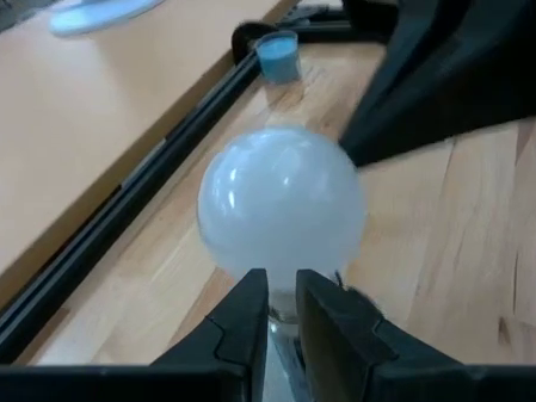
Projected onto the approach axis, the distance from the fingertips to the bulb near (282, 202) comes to 0.9 in.
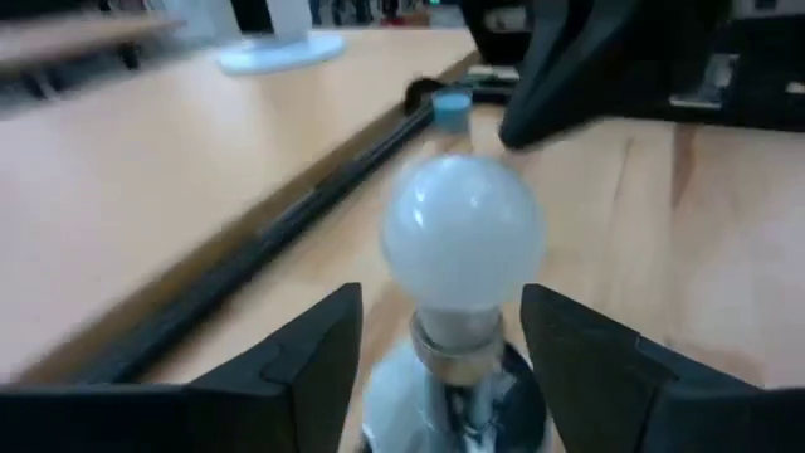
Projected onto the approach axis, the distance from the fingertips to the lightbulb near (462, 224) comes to 0.9 in.
